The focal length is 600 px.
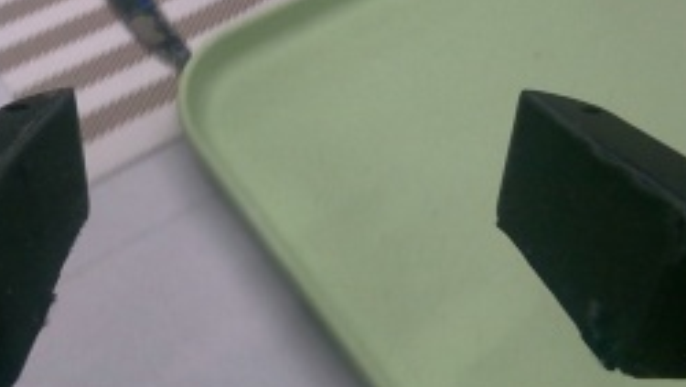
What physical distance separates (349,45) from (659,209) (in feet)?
0.490

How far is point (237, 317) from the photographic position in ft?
0.534

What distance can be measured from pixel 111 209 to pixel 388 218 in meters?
0.084

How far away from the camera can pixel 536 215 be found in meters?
0.106

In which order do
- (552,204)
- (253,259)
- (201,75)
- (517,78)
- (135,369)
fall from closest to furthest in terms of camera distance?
(552,204) < (135,369) < (253,259) < (201,75) < (517,78)

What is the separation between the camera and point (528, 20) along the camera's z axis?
0.229 metres

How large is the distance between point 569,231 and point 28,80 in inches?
7.04

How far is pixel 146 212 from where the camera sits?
0.175m

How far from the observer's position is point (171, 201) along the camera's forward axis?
17.8 centimetres

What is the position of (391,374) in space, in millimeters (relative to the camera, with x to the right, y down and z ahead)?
(12, 47, 158)

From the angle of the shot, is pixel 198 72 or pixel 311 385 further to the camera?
pixel 198 72

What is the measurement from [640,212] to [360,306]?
93 millimetres

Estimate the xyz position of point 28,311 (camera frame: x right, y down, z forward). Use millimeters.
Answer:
(-46, 17, 82)

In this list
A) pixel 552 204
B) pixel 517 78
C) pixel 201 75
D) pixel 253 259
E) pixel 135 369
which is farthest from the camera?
pixel 517 78

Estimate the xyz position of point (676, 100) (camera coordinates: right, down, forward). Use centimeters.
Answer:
(11.1, -3.2, 21.7)

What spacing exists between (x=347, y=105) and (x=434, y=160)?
3.4cm

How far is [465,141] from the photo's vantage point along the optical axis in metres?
0.199

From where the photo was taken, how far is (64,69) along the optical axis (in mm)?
198

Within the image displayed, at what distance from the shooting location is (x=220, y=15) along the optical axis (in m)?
0.220

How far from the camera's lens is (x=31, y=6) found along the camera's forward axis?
21.2cm

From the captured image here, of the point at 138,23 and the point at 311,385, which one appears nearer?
the point at 311,385

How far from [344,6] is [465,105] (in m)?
0.059

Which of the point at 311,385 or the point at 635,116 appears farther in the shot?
the point at 635,116
